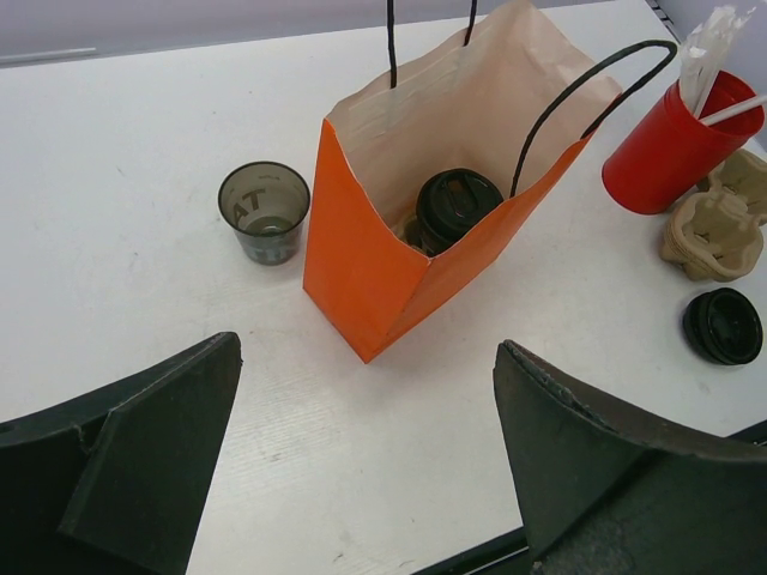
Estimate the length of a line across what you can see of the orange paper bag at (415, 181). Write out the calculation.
Physical size ≈ 30.3 cm
Edge pixels: (304, 278), (572, 46)
Size in pixels = √((572 − 304)² + (278 − 46)²) = 354 px
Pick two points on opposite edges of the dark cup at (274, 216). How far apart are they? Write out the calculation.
Physical size ≈ 10.1 cm
Edge pixels: (243, 166), (296, 252)
Size in pixels = √((296 − 243)² + (252 − 166)²) = 101 px
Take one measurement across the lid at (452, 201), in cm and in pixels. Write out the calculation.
Physical size ≈ 7.9 cm
Edge pixels: (424, 227), (482, 176)
Size in pixels = √((482 − 424)² + (227 − 176)²) = 77 px
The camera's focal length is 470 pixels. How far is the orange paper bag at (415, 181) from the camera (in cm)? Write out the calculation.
Distance from the camera = focal length × physical size ÷ size in pixels = 470 × 30.3 ÷ 354 = 40.2 cm
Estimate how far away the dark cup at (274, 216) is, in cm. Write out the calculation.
Distance from the camera = focal length × physical size ÷ size in pixels = 470 × 10.1 ÷ 101 = 47.0 cm
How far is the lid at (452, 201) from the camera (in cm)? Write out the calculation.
Distance from the camera = focal length × physical size ÷ size in pixels = 470 × 7.9 ÷ 77 = 48.2 cm
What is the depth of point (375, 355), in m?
0.48
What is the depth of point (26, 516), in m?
0.06
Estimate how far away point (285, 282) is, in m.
0.52
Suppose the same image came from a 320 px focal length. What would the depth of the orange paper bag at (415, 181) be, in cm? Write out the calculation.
Distance from the camera = focal length × physical size ÷ size in pixels = 320 × 30.3 ÷ 354 = 27.4 cm
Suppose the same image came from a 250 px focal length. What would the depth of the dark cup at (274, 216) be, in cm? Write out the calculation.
Distance from the camera = focal length × physical size ÷ size in pixels = 250 × 10.1 ÷ 101 = 25.0 cm
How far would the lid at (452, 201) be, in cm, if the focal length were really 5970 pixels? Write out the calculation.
Distance from the camera = focal length × physical size ÷ size in pixels = 5970 × 7.9 ÷ 77 = 612.5 cm
